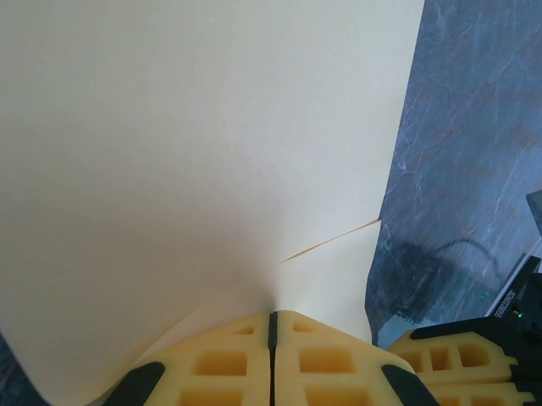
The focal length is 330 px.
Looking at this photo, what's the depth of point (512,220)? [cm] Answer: Depth: 26.8cm.
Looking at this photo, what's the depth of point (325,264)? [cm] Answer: Depth: 10.4cm.
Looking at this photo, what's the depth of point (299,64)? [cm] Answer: Depth: 7.3cm.
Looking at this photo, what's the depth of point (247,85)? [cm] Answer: Depth: 6.6cm.
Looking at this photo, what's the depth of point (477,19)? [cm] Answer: Depth: 12.4cm.
